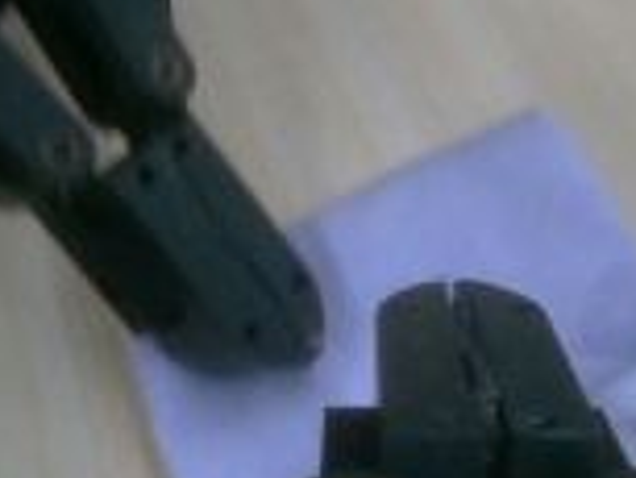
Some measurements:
Q: Which is further into the scene, the surface at [613, 388] or the surface at [326, 189]?
A: the surface at [326, 189]
Q: Depth to the cloth located at [530, 243], please. Answer in m.
A: 0.164 metres
Q: From the camera's point of view, which is nearer: the surface at [172, 401] or the surface at [280, 81]?
A: the surface at [172, 401]
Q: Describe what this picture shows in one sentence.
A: Two dark robotic grippers are seen close up over a purple-blue cloth lying on a light wood-look surface.
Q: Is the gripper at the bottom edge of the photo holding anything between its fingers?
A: No, its fingers look closed with nothing visible between them.
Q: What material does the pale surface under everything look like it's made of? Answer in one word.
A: Wood
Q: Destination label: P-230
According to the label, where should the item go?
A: It should go to P-230.
Q: Does the surface at [396, 255] sit beyond the 0.3 metres mark from the camera? Write 1 for yes and 0 for no.
A: 0
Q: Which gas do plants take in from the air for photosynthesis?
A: Carbon dioxide
